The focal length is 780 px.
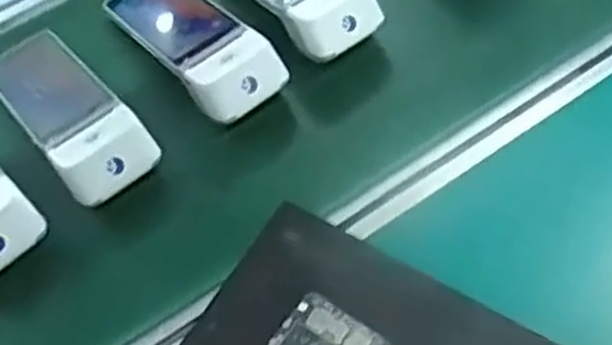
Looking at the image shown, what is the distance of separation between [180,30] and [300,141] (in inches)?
6.34

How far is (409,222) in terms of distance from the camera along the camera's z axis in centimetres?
63.6

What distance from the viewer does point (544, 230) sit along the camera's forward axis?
63.0cm

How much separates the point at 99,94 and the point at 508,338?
0.412 m

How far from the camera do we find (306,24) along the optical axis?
719mm

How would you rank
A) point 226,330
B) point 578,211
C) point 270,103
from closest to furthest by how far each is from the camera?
point 226,330 < point 578,211 < point 270,103

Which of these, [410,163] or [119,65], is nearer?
[410,163]

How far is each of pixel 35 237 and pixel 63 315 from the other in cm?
7.7

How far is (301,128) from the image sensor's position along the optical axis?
2.397 ft

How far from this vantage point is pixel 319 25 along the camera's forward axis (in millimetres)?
717

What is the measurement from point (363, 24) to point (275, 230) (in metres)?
0.253

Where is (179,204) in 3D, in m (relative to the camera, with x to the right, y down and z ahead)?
(-0.114, 0.029, 0.703)

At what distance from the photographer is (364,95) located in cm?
76.8

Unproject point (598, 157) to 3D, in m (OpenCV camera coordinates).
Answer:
(0.254, -0.013, 0.670)

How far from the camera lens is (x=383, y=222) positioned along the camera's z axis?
0.640m

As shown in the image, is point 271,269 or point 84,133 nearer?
point 271,269

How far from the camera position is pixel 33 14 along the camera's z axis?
83.9 centimetres

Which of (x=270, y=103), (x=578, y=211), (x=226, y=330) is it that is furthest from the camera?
(x=270, y=103)

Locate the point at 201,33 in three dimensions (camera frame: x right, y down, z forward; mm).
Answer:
(-100, -133, 741)

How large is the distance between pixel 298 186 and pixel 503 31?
0.317m

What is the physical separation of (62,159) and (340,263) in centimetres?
25.7

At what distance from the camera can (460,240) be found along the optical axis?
0.622m

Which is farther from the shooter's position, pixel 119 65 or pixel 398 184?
pixel 119 65
